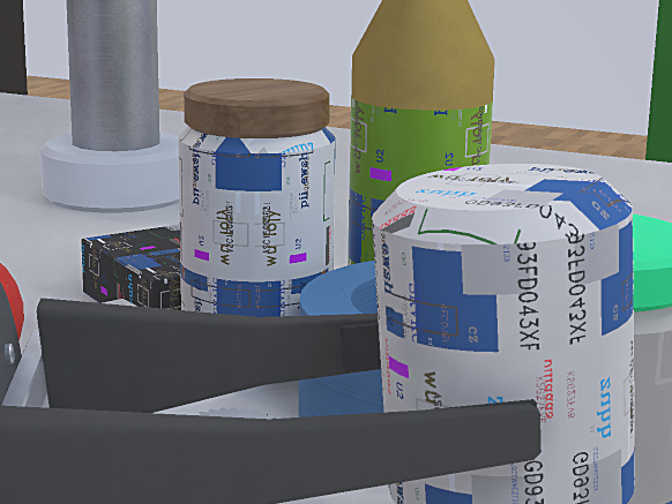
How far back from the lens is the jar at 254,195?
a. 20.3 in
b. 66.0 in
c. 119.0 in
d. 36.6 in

a

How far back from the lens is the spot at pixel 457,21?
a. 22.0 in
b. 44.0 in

a

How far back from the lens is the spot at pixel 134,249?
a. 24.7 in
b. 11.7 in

a

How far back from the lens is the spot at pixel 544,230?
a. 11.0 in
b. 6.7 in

a

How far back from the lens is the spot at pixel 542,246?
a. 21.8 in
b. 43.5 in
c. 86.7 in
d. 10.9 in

d

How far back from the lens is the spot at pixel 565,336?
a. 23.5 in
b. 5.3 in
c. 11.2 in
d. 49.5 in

c

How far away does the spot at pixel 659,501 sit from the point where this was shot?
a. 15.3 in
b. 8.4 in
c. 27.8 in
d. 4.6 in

a

